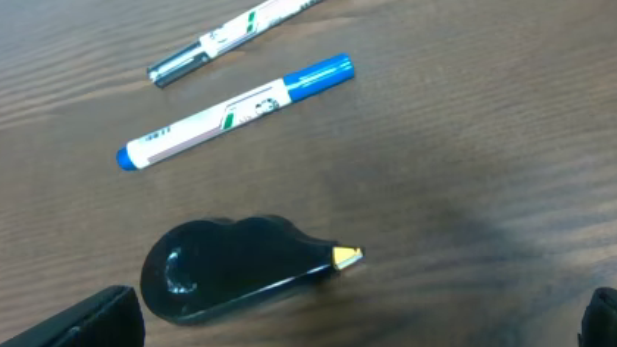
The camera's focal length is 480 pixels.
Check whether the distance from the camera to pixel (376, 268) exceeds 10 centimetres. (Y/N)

Y

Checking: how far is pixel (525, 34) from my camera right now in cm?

24.2 centimetres

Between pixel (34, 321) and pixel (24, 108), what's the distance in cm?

16.4 centimetres

